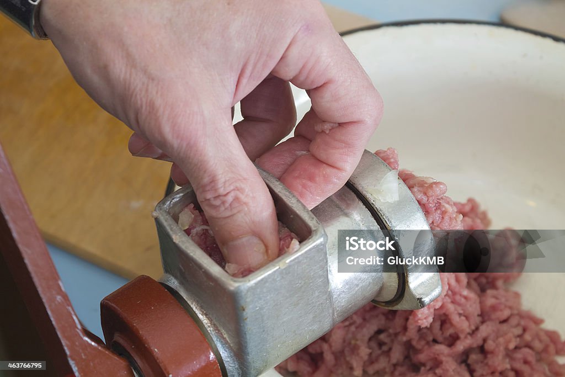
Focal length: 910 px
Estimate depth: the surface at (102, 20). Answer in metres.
Roughly 0.308 m.

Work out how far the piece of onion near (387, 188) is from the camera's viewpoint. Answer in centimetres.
The camera is 36.4 cm from the piece of onion near (387, 188).

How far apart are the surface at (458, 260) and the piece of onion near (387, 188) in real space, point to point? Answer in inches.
It's about 3.4 in.

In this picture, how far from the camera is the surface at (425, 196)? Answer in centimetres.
37.7 cm, roughly.

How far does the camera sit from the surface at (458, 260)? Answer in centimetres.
Depth: 43.2 cm.

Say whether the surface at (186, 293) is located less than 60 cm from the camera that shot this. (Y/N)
Y

